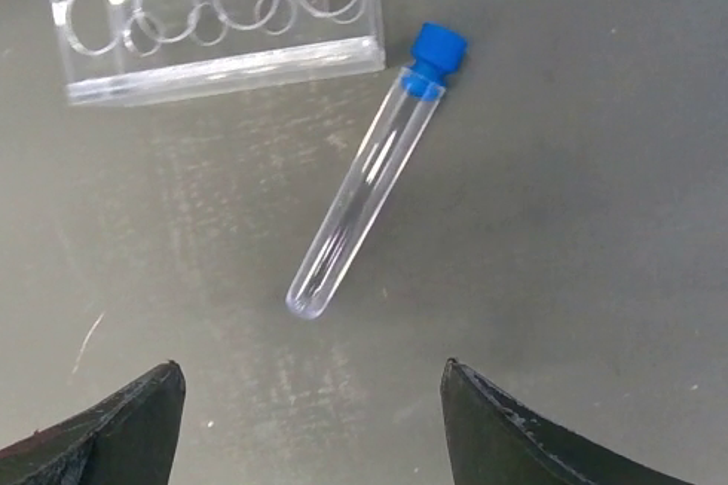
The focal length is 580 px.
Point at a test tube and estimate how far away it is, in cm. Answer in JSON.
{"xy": [407, 109], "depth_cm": 16.1}
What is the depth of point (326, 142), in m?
0.167
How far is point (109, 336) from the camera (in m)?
0.198
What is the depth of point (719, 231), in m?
0.158
